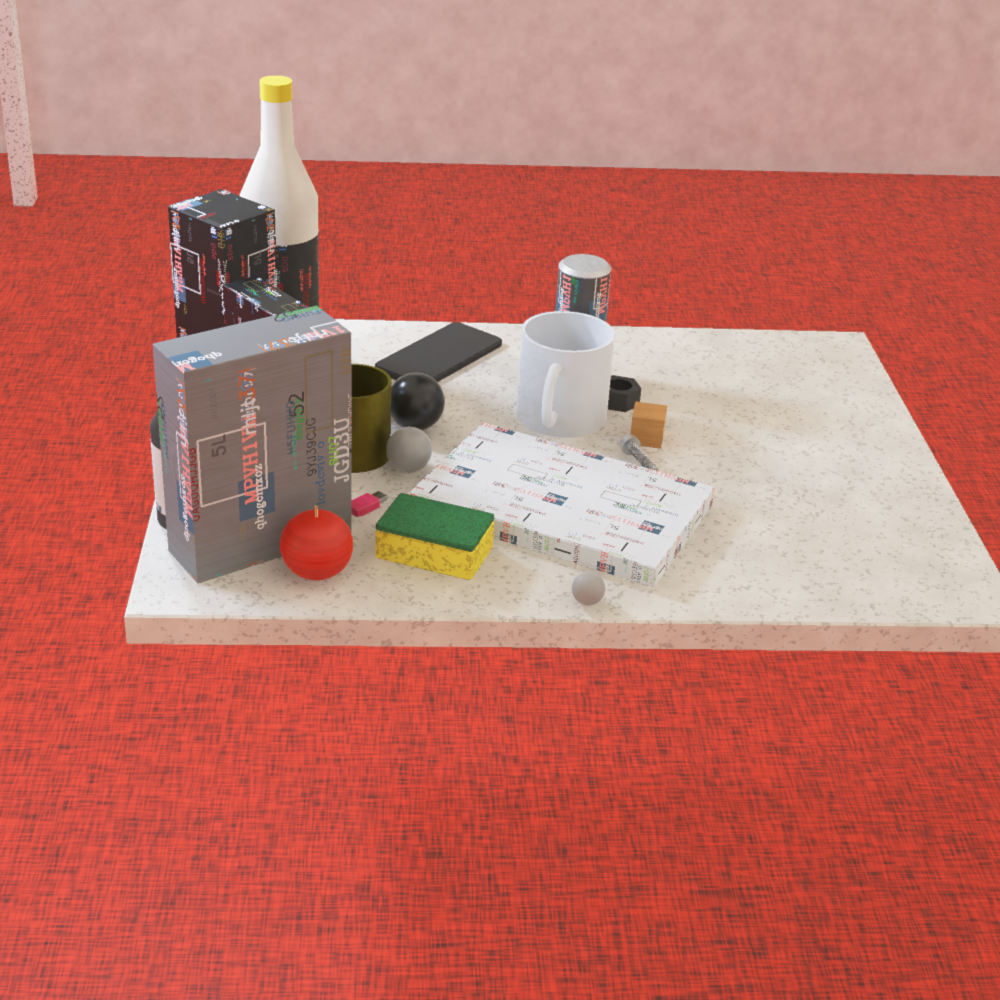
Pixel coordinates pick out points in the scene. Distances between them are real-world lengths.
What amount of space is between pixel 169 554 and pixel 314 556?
141mm

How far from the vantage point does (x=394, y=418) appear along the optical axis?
1503 millimetres

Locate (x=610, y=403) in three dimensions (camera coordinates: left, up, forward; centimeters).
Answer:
(-11.2, 9.8, 157.5)

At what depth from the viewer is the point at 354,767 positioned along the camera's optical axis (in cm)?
202.4

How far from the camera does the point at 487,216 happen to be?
367.3 cm

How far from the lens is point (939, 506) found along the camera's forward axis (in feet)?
4.762

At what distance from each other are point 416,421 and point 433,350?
18.2 centimetres

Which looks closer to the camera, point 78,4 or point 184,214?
point 184,214

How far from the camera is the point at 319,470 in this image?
1305 mm

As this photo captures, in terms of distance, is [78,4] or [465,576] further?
[78,4]

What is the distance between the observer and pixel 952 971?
178.3 centimetres

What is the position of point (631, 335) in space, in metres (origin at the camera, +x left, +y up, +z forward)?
(-0.147, 0.183, 1.730)

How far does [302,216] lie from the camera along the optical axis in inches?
59.48

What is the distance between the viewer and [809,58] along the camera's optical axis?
3.890 m

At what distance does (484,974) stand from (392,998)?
10.8 cm

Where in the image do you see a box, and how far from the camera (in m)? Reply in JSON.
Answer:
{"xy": [252, 436], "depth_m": 1.248}

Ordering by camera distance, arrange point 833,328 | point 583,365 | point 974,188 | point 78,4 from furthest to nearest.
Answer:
point 974,188 > point 78,4 > point 833,328 > point 583,365

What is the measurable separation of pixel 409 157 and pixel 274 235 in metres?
2.590

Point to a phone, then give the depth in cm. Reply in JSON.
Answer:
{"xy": [441, 352], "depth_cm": 165.2}
